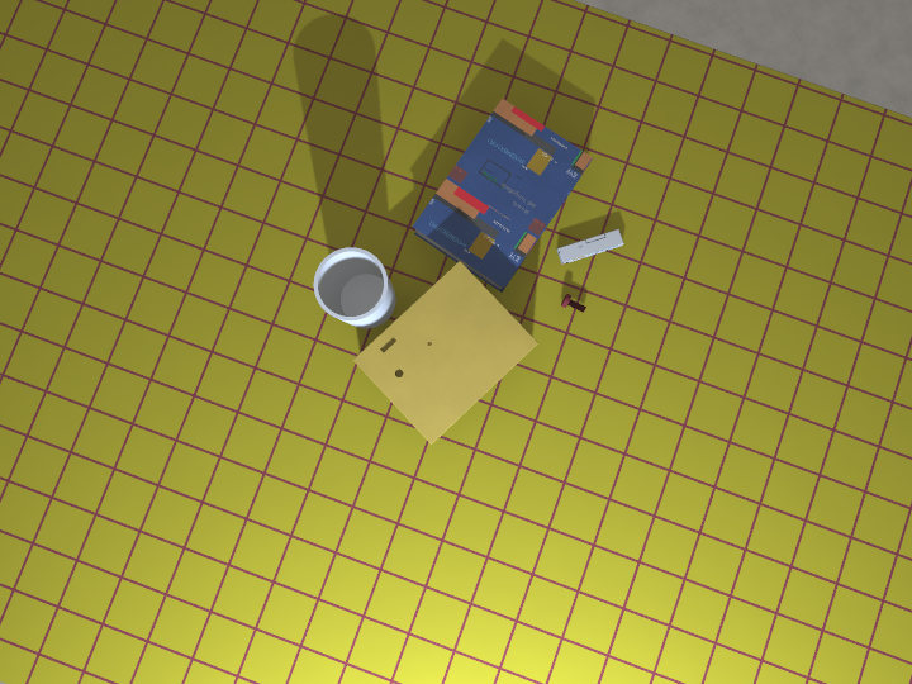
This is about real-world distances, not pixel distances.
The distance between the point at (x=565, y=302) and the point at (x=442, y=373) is 16cm.
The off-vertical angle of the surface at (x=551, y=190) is 90°.
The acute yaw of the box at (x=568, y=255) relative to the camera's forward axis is 72°.
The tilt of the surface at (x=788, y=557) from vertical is 90°.
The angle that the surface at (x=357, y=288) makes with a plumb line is 90°.
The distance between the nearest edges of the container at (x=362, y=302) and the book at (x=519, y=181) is 6cm.
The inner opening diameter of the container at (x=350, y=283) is 6cm.
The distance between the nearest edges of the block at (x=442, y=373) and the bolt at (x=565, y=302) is 5cm.
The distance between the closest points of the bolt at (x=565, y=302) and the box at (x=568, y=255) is 3cm.
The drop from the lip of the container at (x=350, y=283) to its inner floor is 10cm.
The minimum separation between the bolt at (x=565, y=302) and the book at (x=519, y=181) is 6cm.
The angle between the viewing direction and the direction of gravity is 5°.
